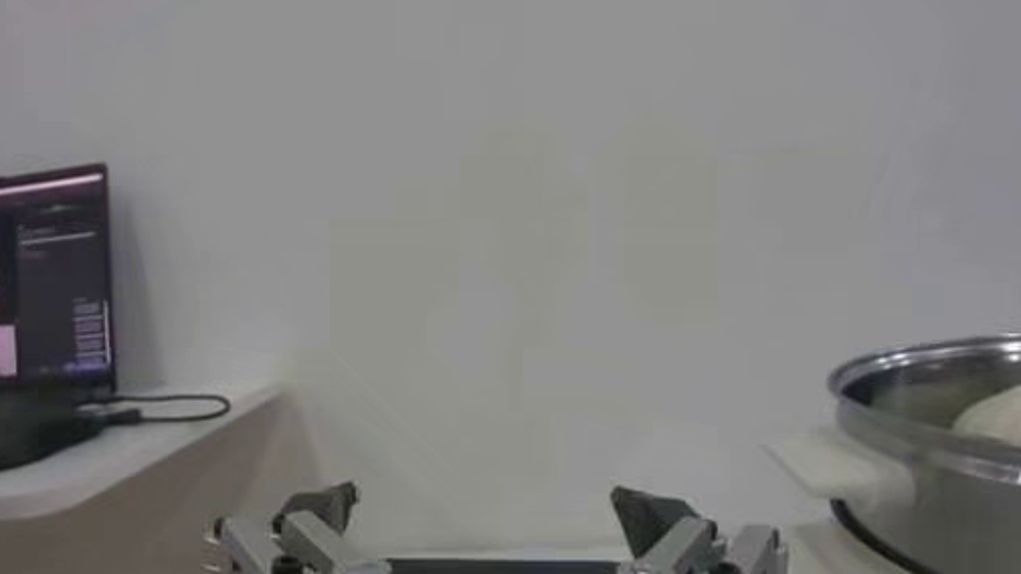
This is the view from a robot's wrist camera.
Query: What size is the handle at (838,469) along its longest edge? Answer in inches.
Result: 2.7in end to end.
Query: Give me the depth of the handle at (838,469). Answer in inches.
Result: Close to 12.9in.
